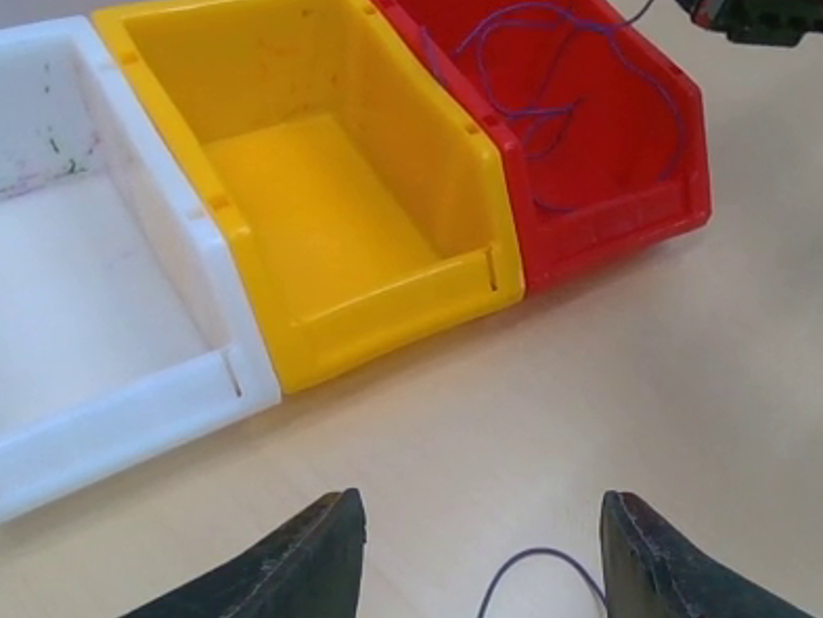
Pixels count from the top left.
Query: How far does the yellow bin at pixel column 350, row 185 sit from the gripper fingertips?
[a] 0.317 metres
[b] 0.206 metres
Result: [a] 0.317 metres
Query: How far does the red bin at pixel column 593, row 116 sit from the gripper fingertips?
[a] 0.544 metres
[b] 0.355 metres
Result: [b] 0.355 metres
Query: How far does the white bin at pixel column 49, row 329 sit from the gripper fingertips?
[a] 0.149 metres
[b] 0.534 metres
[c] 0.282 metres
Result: [c] 0.282 metres
